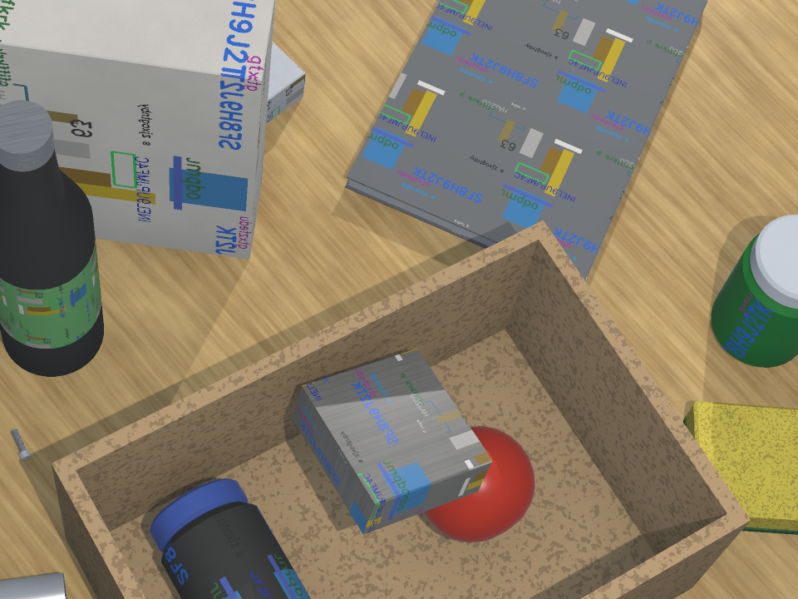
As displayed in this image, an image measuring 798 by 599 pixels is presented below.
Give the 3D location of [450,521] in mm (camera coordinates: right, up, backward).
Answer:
(28, -122, -978)

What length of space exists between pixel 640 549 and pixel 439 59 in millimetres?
345

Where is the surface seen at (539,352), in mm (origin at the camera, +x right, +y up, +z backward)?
(83, -31, -1051)

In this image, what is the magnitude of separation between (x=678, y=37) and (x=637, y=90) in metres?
0.053

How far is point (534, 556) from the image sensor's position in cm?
102.1

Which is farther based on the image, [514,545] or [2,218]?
[514,545]

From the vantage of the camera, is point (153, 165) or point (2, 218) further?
point (153, 165)

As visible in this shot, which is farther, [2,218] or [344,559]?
[344,559]

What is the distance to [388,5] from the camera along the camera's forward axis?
118.4cm

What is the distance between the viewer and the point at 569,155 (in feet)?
3.712

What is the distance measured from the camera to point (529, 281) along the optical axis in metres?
1.017

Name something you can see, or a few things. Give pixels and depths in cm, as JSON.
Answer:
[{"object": "bolt", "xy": [21, 446], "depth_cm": 101.6}, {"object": "bottle", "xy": [45, 251], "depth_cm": 91.1}]

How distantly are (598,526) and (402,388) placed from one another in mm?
160

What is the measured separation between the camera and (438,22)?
3.825 feet

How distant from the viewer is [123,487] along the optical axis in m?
0.951

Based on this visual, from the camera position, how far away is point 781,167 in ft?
3.809

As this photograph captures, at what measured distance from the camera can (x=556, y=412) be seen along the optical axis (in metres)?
1.063

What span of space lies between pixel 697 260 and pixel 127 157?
0.370 metres
